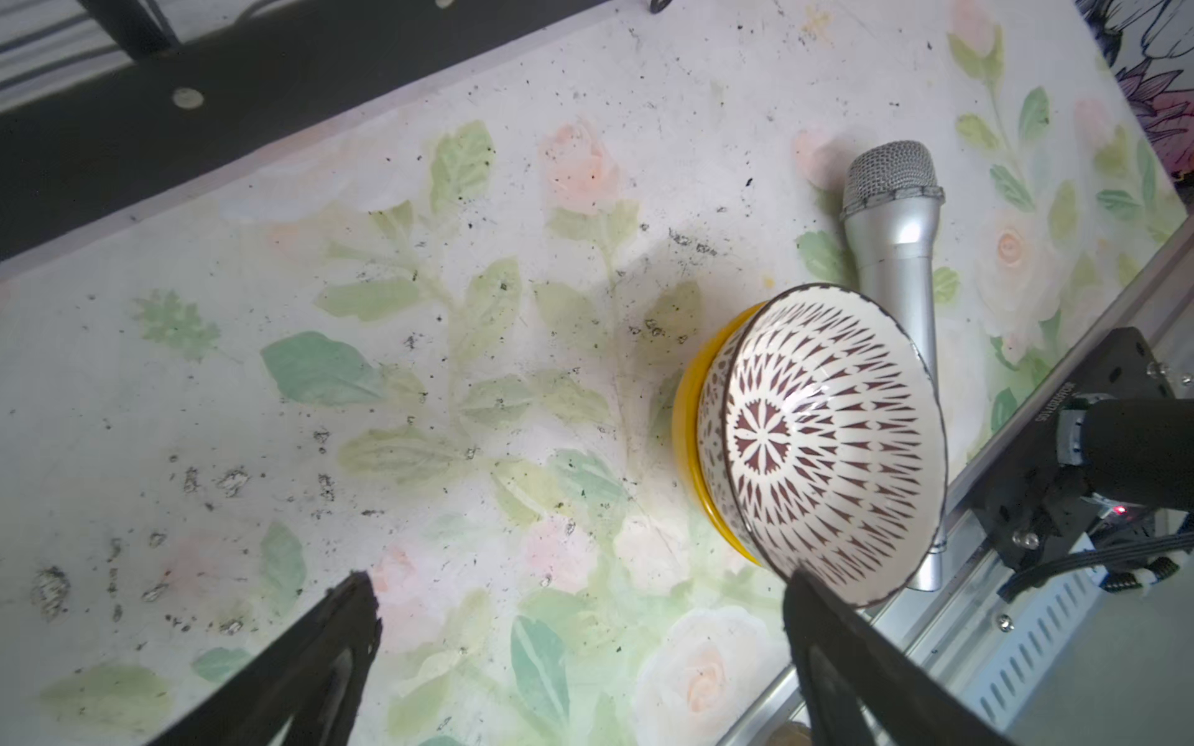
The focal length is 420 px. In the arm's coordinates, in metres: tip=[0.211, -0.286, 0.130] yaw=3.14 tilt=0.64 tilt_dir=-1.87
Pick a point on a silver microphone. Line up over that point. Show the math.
Silver microphone: pixel (893, 198)
Going straight down, the gripper lands at: (527, 503)
Gap right in the image: about 0.193 m
Gap up in the image: about 0.149 m
Image right, in the arm's axes = (cos(yaw), sin(yaw)) = (cos(3.14), sin(3.14)) = (-1.000, 0.002)
Image up, in the arm's axes = (-sin(yaw), cos(yaw)) = (-0.002, -1.000)
Move = gap right * image right + gap up * image up = 0.193 * (-1.000, 0.002) + 0.149 * (-0.002, -1.000) = (-0.193, -0.149) m
Goal = tip + move = (0.211, -0.286) + (-0.193, -0.149) = (0.018, -0.435) m
Distance to move = sqrt((-0.193)^2 + (-0.149)^2) = 0.244 m
Lined up already (within 0.02 m)? 0.244 >= 0.02, so no
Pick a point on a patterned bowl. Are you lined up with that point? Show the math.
Patterned bowl: pixel (818, 413)
Going straight down, the gripper lands at: (527, 503)
Gap right in the image: about 0.142 m
Gap up in the image: about 0.041 m
Image right, in the arm's axes = (cos(yaw), sin(yaw)) = (cos(3.14), sin(3.14)) = (-1.000, 0.002)
Image up, in the arm's axes = (-sin(yaw), cos(yaw)) = (-0.002, -1.000)
Move = gap right * image right + gap up * image up = 0.142 * (-1.000, 0.002) + 0.041 * (-0.002, -1.000) = (-0.142, -0.041) m
Goal = tip + move = (0.211, -0.286) + (-0.142, -0.041) = (0.069, -0.327) m
Distance to move = sqrt((-0.142)^2 + (-0.041)^2) = 0.148 m
Lined up (within 0.02 m)? 0.148 >= 0.02, so no
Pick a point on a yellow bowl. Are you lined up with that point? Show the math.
Yellow bowl: pixel (698, 368)
Going straight down, the gripper lands at: (527, 503)
Gap right in the image: about 0.067 m
Gap up in the image: about 0.058 m
Image right, in the arm's axes = (cos(yaw), sin(yaw)) = (cos(3.14), sin(3.14)) = (-1.000, 0.002)
Image up, in the arm's axes = (-sin(yaw), cos(yaw)) = (-0.002, -1.000)
Move = gap right * image right + gap up * image up = 0.067 * (-1.000, 0.002) + 0.058 * (-0.002, -1.000) = (-0.067, -0.058) m
Goal = tip + move = (0.211, -0.286) + (-0.067, -0.058) = (0.144, -0.344) m
Distance to move = sqrt((-0.067)^2 + (-0.058)^2) = 0.089 m
Lined up (within 0.02 m)? 0.089 >= 0.02, so no
